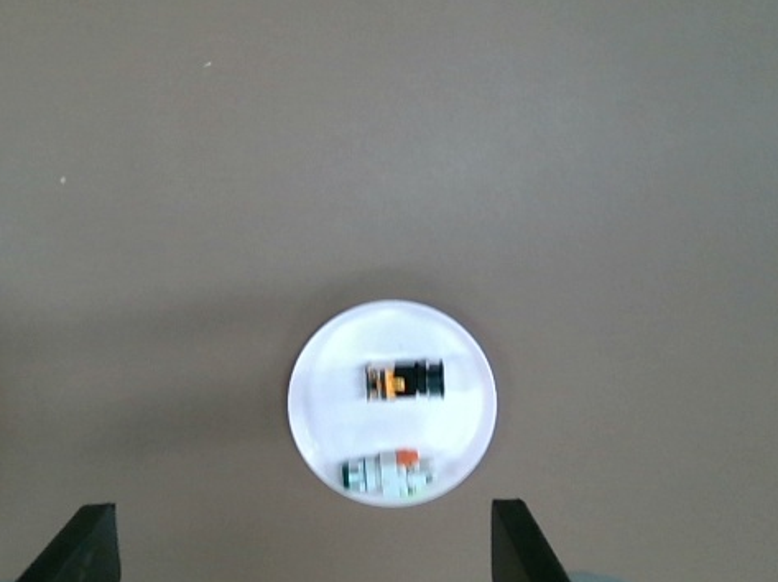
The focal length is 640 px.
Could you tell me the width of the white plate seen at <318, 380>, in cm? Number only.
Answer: 18.6
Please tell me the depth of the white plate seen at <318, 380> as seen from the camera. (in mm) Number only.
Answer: 575
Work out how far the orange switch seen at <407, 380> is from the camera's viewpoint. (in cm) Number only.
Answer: 54.5
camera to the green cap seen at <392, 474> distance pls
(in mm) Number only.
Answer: 559
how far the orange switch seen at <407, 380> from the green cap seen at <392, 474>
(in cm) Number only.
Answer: 8.7
